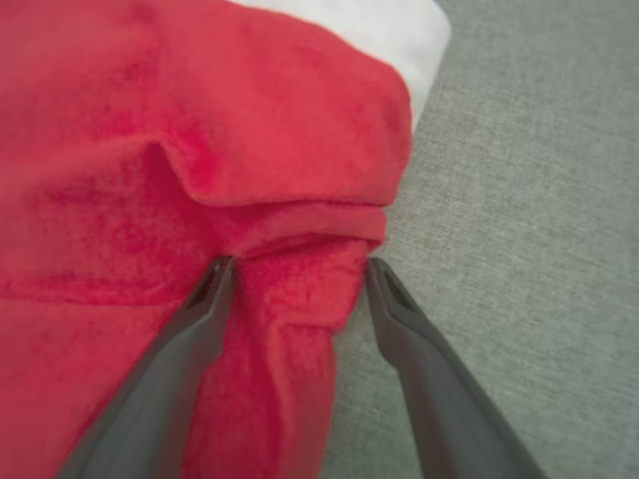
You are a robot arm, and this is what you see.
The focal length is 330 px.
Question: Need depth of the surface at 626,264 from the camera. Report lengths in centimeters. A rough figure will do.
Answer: 11

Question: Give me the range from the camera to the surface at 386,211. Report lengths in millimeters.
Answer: 114

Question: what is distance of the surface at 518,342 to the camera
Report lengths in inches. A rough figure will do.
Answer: 4

